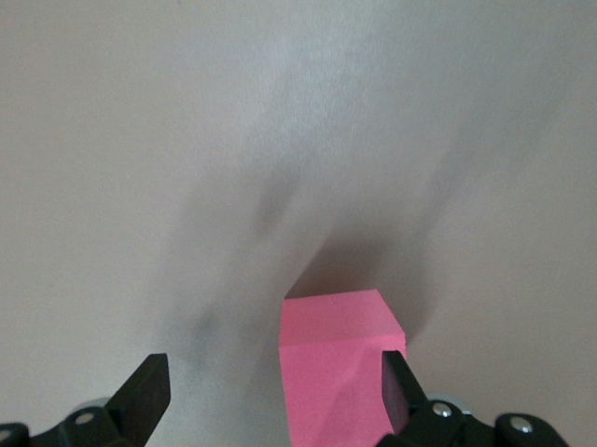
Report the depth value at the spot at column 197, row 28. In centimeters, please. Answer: 20
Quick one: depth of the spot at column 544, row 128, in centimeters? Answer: 21
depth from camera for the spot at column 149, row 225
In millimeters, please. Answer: 217
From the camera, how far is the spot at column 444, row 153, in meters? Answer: 0.21
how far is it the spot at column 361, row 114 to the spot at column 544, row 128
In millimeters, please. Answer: 107
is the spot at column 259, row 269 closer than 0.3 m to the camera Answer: Yes
